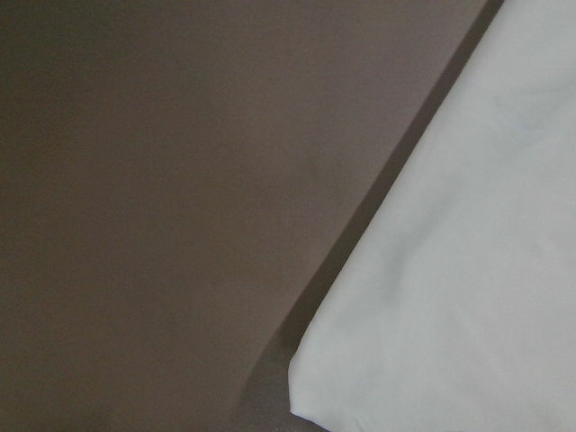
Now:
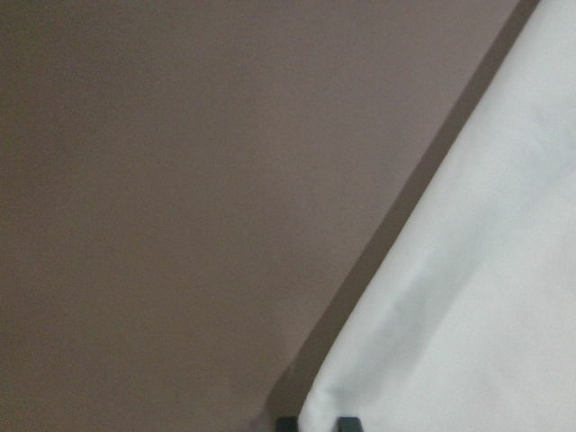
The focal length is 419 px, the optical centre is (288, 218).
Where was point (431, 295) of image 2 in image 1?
[407, 248]
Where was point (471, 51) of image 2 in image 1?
[444, 46]
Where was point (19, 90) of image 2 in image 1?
[66, 76]
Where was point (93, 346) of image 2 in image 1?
[134, 289]
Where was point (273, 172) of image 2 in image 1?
[279, 148]
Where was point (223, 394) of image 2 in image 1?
[240, 327]
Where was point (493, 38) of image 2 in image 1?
[463, 35]
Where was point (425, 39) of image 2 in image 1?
[406, 35]
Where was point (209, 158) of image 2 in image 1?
[227, 136]
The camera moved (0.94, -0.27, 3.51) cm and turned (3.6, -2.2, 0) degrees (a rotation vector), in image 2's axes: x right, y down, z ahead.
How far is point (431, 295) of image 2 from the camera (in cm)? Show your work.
In image 1: (407, 248)
Lens distortion: small
Without the rotation = (407, 248) rotated by (-3.6, 2.2, 0) degrees = (425, 275)
Disparity in y = 275 - 295 = -20 px
Pixels from centre = 275 - 218 = 57 px
Depth = (focal length * move down - pixels from centre * move ahead) / disparity = (419 * (-0.27) - 57 * 3.51) / (-20) = (-113.13 - 200.07) / (-20) = -313.2 / (-20) = 15.7 cm
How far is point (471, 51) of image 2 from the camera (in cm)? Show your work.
In image 1: (444, 46)
Lens distortion: small
Without the rotation = (444, 46) rotated by (-3.6, 2.2, 0) degrees = (459, 74)
Disparity in y = 74 - 51 = 23 px
Pixels from centre = 74 - 218 = -144 px
Depth = (focal length * move down - pixels from centre * move ahead) / disparity = (419 * (-0.27) - (-144) * 3.51) / 23 = (-113.13 - (-505.44)) / 23 = 392.31 / 23 = 17.1 cm
